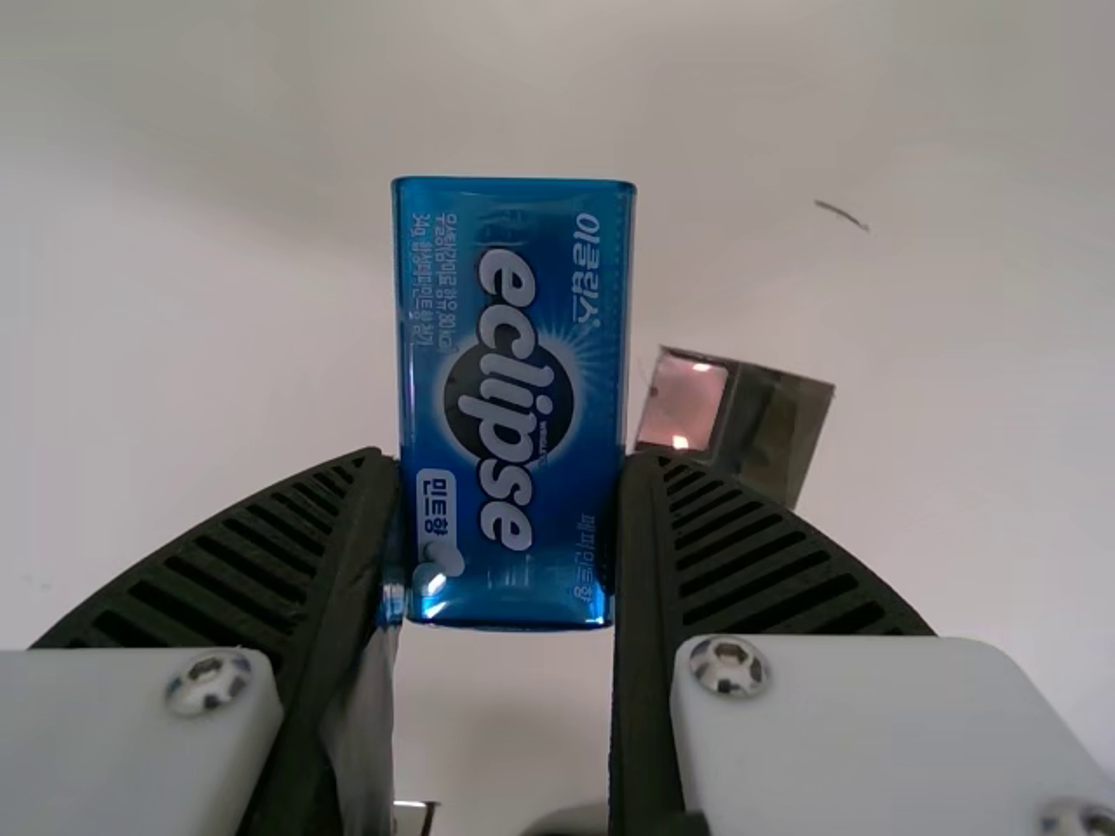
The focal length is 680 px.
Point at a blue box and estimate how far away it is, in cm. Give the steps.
Position in the image: (513, 269)
Edges: (505, 627), (514, 180)
Apparent size = sqrt((514 - 505)^2 + (627 - 180)^2) = 447 px
True size ≈ 7.4 cm
Distance = focal length * true size / apparent size = 680 * 7.4 / 447 = 11.3 cm
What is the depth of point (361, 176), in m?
0.19
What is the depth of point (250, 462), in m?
0.20
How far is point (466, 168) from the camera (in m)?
0.19
